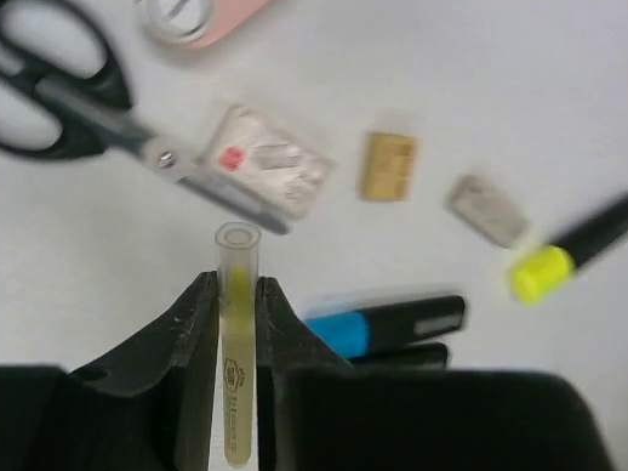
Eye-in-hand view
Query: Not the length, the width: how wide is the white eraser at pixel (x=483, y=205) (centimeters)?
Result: Around 2.5 centimeters across.
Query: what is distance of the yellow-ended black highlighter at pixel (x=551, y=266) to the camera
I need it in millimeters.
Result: Roughly 289 millimeters.
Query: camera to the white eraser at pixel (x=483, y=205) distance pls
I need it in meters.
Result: The camera is 0.259 meters from the white eraser at pixel (x=483, y=205).
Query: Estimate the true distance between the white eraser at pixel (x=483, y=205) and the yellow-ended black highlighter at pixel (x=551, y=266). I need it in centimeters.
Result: Straight line: 7.4 centimeters.
